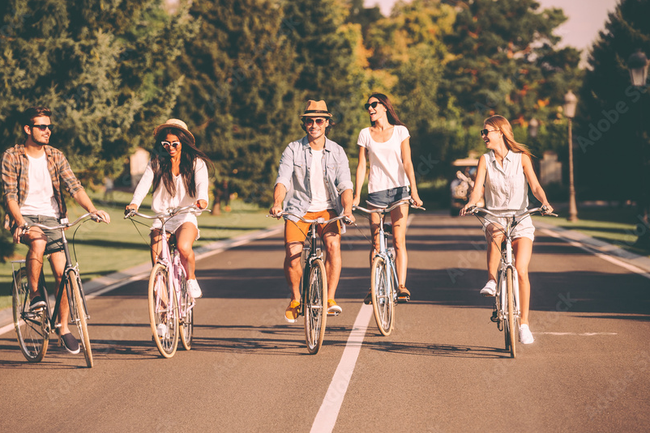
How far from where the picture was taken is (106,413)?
6113mm

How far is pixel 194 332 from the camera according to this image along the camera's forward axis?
9.44 meters

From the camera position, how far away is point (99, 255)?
21.4 metres

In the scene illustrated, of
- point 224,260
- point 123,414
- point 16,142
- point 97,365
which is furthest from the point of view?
point 224,260

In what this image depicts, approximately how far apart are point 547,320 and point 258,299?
398cm

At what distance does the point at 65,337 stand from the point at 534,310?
5607 millimetres

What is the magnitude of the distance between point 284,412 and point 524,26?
73.0 m

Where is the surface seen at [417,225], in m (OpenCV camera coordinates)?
(3.31, 0.32, 31.80)

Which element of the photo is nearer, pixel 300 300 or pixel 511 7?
pixel 300 300

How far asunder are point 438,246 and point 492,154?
1340 centimetres

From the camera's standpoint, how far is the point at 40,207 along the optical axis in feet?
25.5

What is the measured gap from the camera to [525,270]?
8091mm

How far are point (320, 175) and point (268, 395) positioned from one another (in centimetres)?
251

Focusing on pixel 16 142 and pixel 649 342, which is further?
pixel 16 142

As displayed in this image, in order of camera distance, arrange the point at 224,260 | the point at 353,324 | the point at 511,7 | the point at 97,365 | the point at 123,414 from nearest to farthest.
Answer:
the point at 123,414 → the point at 97,365 → the point at 353,324 → the point at 224,260 → the point at 511,7

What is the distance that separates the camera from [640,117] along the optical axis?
21.7 meters

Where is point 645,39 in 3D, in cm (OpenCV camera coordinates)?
(1293, -716, 3634)

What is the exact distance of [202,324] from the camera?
32.8 feet

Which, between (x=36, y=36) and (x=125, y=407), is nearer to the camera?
(x=125, y=407)

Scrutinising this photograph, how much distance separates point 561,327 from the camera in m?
9.47

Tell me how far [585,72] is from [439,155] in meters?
18.2

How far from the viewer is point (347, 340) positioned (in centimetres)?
876

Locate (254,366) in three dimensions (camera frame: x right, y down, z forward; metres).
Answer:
(-0.61, 1.29, 7.62)
